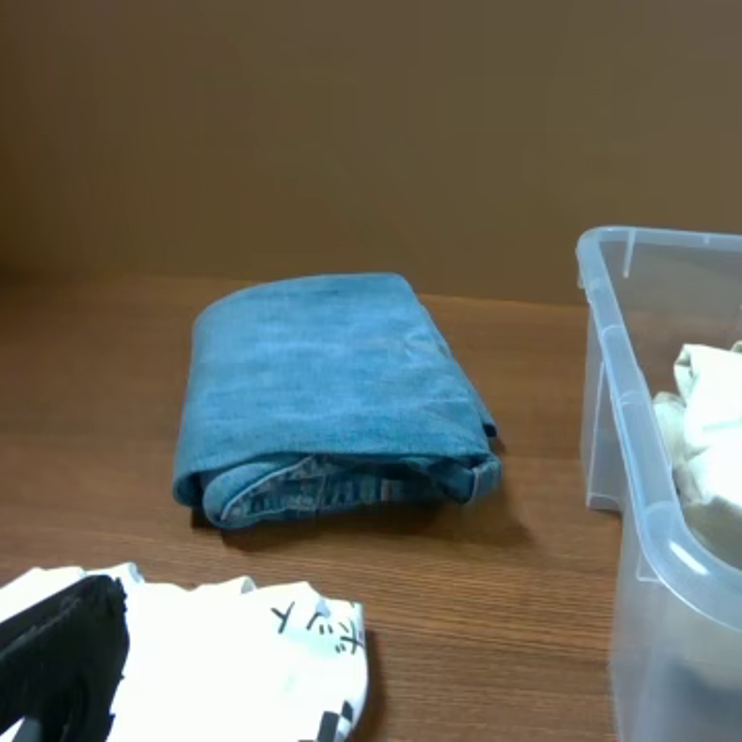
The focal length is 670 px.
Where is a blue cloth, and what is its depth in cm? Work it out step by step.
Pixel: (336, 415)
Edge pixels: (183, 413), (466, 380)
Size in pixels = √((466 - 183)² + (413 - 380)²) = 285 px
Real size ≈ 16.3 cm
Depth = focal length · real size / size in pixels = 670 · 16.3 / 285 = 38.3 cm
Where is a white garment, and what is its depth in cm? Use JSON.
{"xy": [244, 668], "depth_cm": 24.3}
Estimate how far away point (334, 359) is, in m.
0.416
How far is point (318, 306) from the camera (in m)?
0.477
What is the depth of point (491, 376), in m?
0.498
